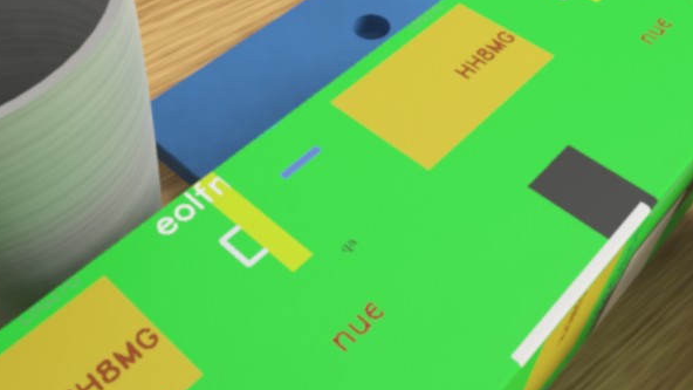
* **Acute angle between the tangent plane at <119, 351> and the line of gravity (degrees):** 90°
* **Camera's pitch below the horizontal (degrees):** 53°
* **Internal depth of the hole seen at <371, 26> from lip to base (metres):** 0.01 m
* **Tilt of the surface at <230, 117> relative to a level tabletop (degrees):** 0°
